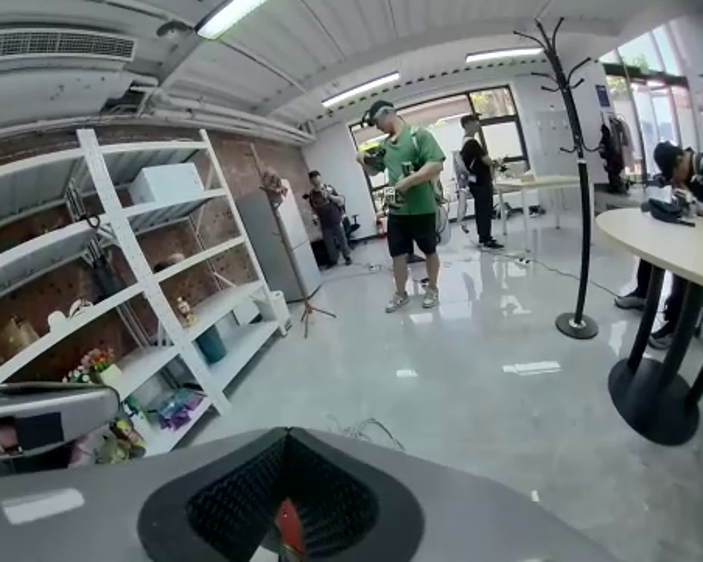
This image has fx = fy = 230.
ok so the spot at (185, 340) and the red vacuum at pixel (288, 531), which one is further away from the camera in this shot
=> The spot at (185, 340).
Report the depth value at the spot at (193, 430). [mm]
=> Roughly 1063 millimeters.
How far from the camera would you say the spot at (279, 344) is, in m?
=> Roughly 1.930 meters.
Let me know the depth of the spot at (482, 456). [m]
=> Roughly 0.723 meters.
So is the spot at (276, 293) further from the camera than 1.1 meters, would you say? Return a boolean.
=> True
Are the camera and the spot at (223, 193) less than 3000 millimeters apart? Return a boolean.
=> True
